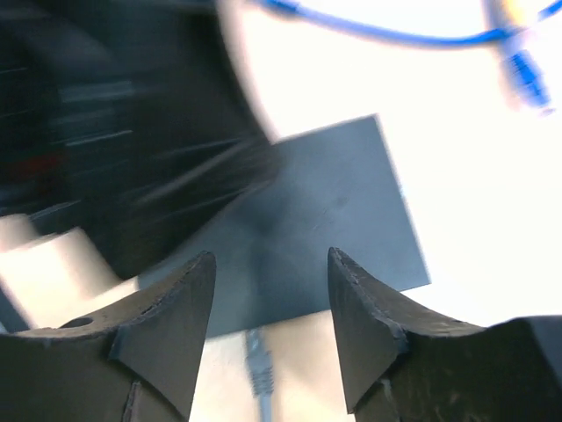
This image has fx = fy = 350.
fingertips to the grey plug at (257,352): 3in
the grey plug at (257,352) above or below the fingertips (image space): Below
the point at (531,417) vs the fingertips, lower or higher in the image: Lower
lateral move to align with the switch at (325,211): Right 1in
